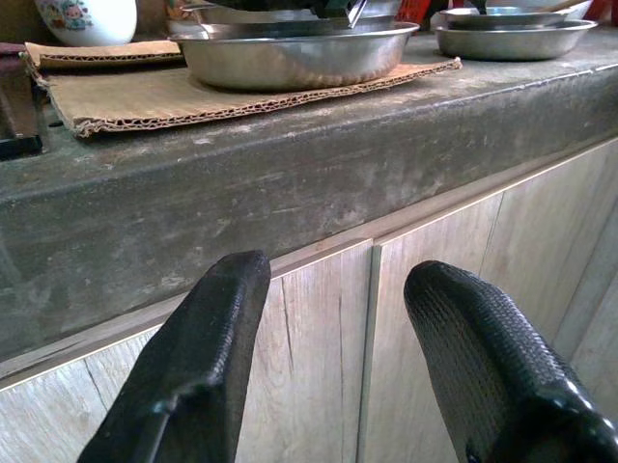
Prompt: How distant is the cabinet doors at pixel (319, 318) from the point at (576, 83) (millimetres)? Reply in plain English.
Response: Between the point at (576, 83) and the cabinet doors at pixel (319, 318), the distance is 312 mm.

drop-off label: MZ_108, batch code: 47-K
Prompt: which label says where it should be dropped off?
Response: the drop-off label is MZ_108.

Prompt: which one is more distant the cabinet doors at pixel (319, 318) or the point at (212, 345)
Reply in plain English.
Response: Of the cabinet doors at pixel (319, 318) and the point at (212, 345), the more remote from the camera is the cabinet doors at pixel (319, 318).

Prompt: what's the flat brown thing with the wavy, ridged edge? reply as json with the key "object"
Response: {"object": "piece of corrugated cardboard"}

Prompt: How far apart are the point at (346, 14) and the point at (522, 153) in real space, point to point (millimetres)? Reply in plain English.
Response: The estimated distance from the point at (522, 153) to the point at (346, 14) is 220 mm.

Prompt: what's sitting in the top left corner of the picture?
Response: white crockery with flowers

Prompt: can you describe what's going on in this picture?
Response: a gripper with two black textured fingers is in front of a worn grey counter with light wood-look cabinet doors below it. on the counter there are shiny metal pans, some flattened cardboard and a white piece of crockery with a flower pattern. nothing is being held between the fingers.

